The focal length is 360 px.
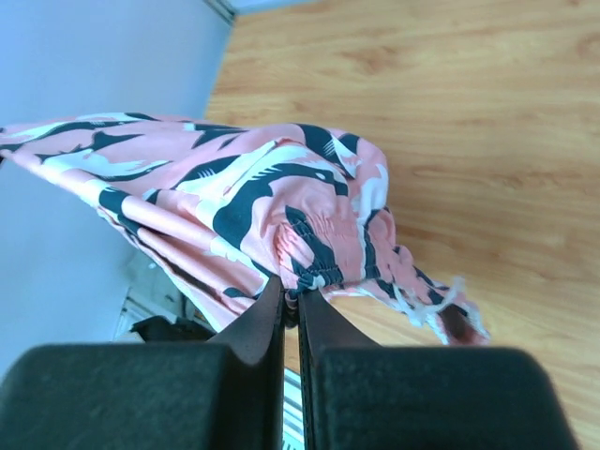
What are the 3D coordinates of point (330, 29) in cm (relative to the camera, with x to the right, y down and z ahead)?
(6.9, -38.5, 71.5)

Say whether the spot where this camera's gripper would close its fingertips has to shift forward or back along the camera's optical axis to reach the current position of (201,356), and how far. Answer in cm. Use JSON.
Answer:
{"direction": "back", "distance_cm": 11.6}

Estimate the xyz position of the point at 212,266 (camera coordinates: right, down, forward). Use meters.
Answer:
(-0.041, 0.021, 0.179)

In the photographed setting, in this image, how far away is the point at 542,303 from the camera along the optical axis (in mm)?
428

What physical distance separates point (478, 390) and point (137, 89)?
92.4 cm

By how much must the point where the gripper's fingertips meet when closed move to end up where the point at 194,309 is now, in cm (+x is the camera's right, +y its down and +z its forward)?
(-20.3, 15.4, 58.0)

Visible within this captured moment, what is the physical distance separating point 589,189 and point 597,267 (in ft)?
0.30

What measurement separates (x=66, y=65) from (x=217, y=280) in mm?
749

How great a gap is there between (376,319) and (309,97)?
0.43 metres

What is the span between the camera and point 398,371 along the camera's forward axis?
3.2cm

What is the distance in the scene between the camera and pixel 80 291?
31.87 inches

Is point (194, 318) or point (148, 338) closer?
point (148, 338)

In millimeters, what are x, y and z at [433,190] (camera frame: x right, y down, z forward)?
(202, -48, 531)

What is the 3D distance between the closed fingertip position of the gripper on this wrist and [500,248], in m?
0.41

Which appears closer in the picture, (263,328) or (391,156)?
(263,328)

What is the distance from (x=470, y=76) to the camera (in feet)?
1.75

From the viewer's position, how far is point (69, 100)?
2.352ft

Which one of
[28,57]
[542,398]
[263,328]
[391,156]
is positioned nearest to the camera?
[542,398]

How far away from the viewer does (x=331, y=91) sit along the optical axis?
68.0cm

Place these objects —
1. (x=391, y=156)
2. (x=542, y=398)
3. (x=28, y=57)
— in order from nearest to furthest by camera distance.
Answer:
(x=542, y=398), (x=391, y=156), (x=28, y=57)

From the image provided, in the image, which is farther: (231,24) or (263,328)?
(231,24)

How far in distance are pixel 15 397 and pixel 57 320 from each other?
926mm

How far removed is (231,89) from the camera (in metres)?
0.85

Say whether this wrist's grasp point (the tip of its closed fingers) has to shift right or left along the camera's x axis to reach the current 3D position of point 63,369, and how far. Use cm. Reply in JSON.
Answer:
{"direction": "left", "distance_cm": 2.0}

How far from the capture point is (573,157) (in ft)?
1.45

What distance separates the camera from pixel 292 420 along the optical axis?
57.6cm

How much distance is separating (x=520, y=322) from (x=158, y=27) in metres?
0.90
